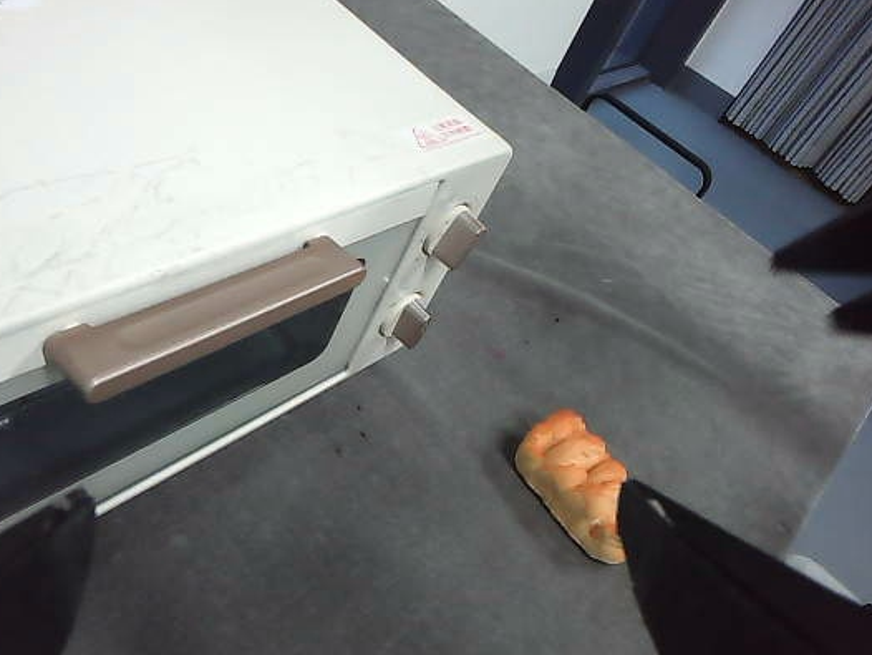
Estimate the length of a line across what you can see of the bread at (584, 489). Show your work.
Actual size ≈ 5.9 cm
Edge pixels: (552, 515), (619, 461)
Apparent size = √((619 − 552)² + (515 − 461)²) = 86 px
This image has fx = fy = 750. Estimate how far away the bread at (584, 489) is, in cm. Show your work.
Distance from the camera = focal length × actual size ÷ apparent size = 750 × 5.9 ÷ 86 = 51.5 cm
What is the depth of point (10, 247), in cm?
26.0
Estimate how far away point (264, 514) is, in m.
0.452
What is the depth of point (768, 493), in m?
0.613
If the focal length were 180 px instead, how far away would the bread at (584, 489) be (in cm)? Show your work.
Distance from the camera = focal length × actual size ÷ apparent size = 180 × 5.9 ÷ 86 = 12.3 cm
